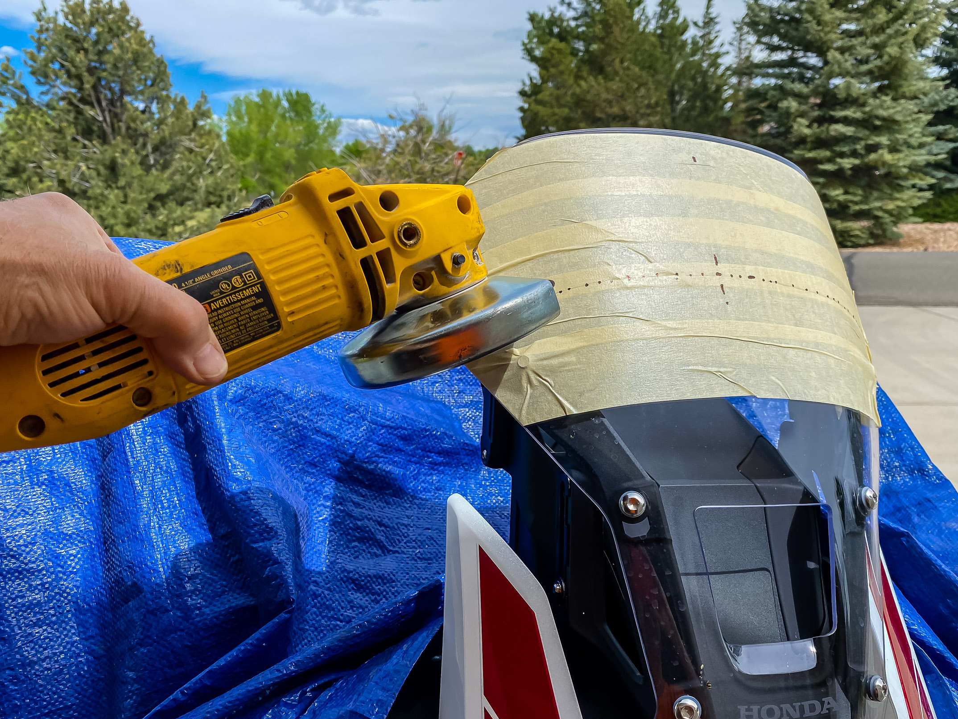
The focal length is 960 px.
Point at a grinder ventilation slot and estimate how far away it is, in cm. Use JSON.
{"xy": [95, 365], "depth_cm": 40.7}
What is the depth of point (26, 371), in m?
0.40
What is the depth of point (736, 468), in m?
0.44
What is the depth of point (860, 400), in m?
0.47
